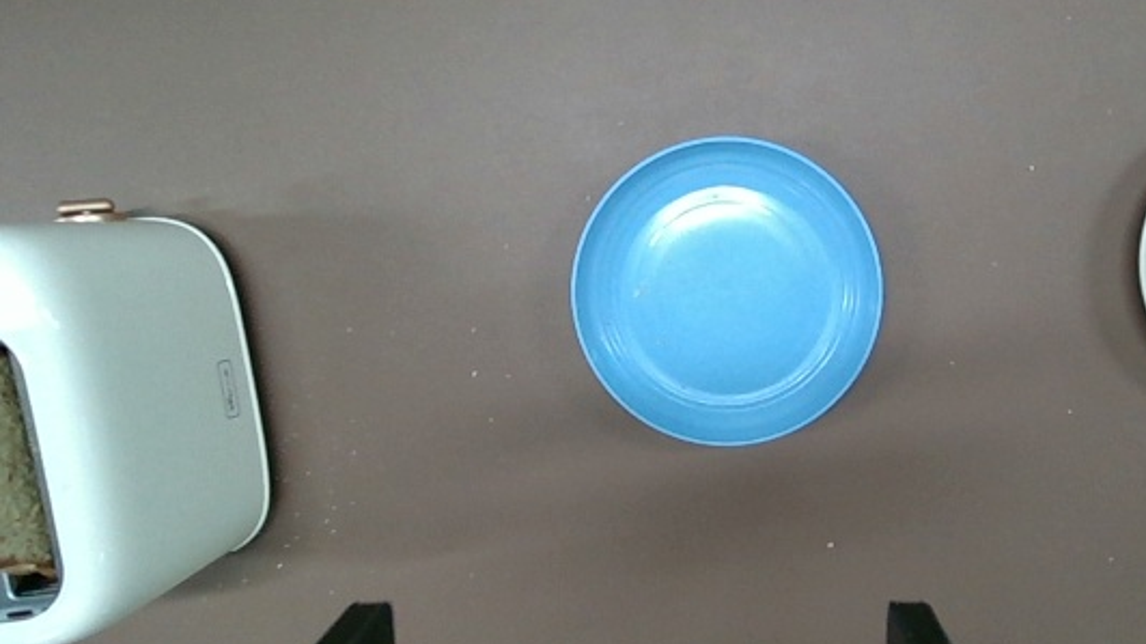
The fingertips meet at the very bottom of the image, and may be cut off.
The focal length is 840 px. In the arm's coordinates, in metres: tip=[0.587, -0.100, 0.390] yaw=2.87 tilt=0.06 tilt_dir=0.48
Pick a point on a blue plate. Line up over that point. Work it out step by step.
Blue plate: pixel (724, 285)
Going straight down, the gripper lands at: (706, 322)
Error right in the picture: about 0.012 m
Error up in the picture: about 0.024 m
Picture right, in the arm's axes = (cos(yaw), sin(yaw)) = (cos(2.87), sin(2.87)) = (-0.963, 0.268)
Picture up, in the arm's axes = (-sin(yaw), cos(yaw)) = (-0.268, -0.963)
Move = error right * picture right + error up * picture up = 0.012 * (-0.963, 0.268) + 0.024 * (-0.268, -0.963) = (-0.018, -0.020) m
Goal = tip + move = (0.587, -0.100) + (-0.018, -0.020) = (0.569, -0.120) m
Distance to move = sqrt((-0.018)^2 + (-0.020)^2) = 0.027 m
Lined up to begin with (within 0.02 m)? 0.027 >= 0.02, so no
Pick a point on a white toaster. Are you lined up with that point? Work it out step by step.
White toaster: pixel (121, 328)
Going straight down, the gripper lands at: (706, 322)
Error right in the picture: about -0.312 m
Error up in the picture: about 0.020 m
Picture right, in the arm's axes = (cos(yaw), sin(yaw)) = (cos(2.87), sin(2.87)) = (-0.963, 0.268)
Picture up, in the arm's axes = (-sin(yaw), cos(yaw)) = (-0.268, -0.963)
Move = error right * picture right + error up * picture up = -0.312 * (-0.963, 0.268) + 0.020 * (-0.268, -0.963) = (0.295, -0.103) m
Goal = tip + move = (0.587, -0.100) + (0.295, -0.103) = (0.882, -0.203) m
Distance to move = sqrt(0.295^2 + (-0.103)^2) = 0.312 m
Lined up (within 0.02 m)? 0.312 >= 0.02, so no
